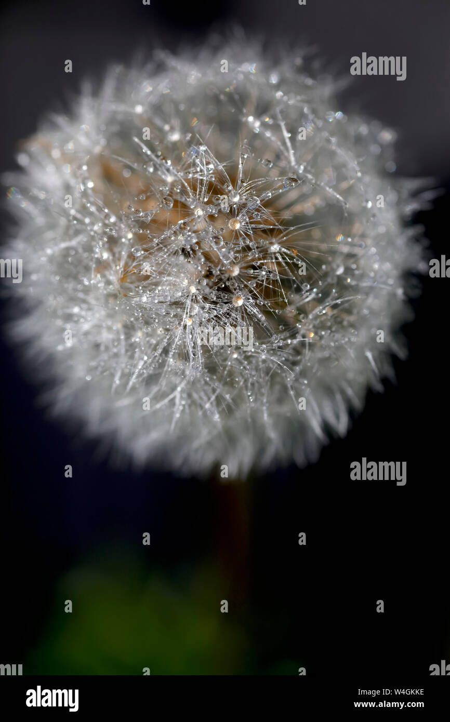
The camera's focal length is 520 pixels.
Q1. What's the actual width across the white dandelion puff seen at (214, 258)? Roughly is fine.
A1. 43 millimeters

